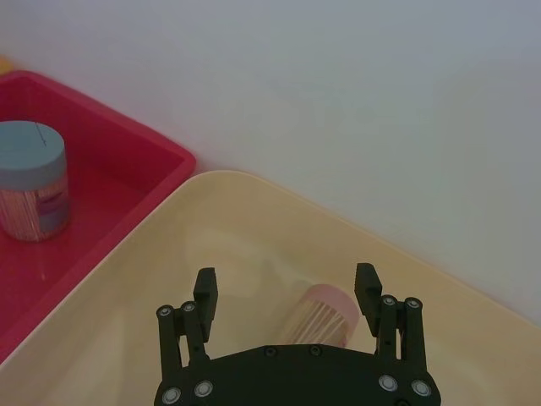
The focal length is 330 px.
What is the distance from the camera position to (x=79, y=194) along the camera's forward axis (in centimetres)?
29.2

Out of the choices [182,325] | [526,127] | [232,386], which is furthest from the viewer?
[526,127]

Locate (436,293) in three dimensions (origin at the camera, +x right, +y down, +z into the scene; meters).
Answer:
(0.127, 0.068, 0.250)

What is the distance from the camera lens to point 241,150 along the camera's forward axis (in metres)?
0.272

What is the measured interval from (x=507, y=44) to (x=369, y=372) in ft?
0.584

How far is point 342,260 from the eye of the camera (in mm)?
278

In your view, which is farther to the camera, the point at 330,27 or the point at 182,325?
the point at 330,27

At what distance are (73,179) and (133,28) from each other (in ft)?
0.478

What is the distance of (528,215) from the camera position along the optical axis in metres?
0.221

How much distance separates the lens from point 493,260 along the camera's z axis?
252 mm

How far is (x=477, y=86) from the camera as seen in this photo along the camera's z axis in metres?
0.187

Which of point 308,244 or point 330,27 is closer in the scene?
point 330,27

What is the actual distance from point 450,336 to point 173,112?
0.932 ft

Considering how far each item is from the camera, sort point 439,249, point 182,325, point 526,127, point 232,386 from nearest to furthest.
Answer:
point 232,386 < point 182,325 < point 526,127 < point 439,249

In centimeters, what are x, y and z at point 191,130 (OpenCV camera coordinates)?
(-6.3, -6.0, 27.6)

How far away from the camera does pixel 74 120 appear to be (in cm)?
28.5

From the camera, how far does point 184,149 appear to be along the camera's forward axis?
0.286 meters

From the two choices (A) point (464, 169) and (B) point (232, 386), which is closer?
(B) point (232, 386)

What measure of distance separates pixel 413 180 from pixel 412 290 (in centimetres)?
8.7

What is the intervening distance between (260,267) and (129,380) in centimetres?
13.7

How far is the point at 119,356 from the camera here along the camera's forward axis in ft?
0.740

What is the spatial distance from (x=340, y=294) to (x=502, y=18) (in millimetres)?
219

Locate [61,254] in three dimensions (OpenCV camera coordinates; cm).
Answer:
(-15.9, 3.9, 25.4)
